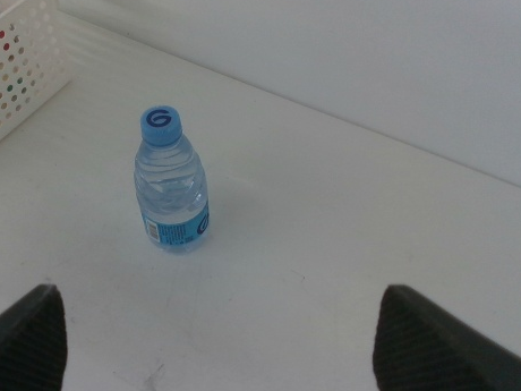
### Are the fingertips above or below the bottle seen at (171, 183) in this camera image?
below

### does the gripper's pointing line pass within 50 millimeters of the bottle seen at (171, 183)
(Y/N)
N

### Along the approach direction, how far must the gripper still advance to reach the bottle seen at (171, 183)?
298 millimeters

